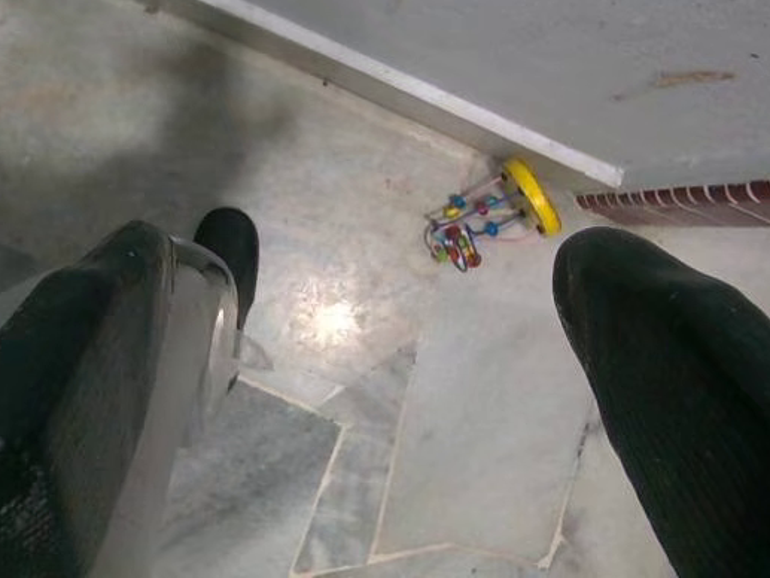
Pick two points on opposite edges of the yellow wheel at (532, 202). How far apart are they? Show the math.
Actual span ≈ 8.2 cm
Opposite edges: (508, 162), (552, 234)
Apparent span = √((552 − 508)² + (234 − 162)²) = 84 px
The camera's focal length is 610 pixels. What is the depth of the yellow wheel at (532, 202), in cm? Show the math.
Depth = focal length × actual span / apparent span = 610 × 8.2 / 84 = 59.5 cm
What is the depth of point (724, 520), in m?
0.064
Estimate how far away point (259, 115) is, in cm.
64.4
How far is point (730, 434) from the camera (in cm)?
6.2
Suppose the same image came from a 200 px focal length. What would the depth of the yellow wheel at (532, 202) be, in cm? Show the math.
Depth = focal length × actual span / apparent span = 200 × 8.2 / 84 = 19.5 cm
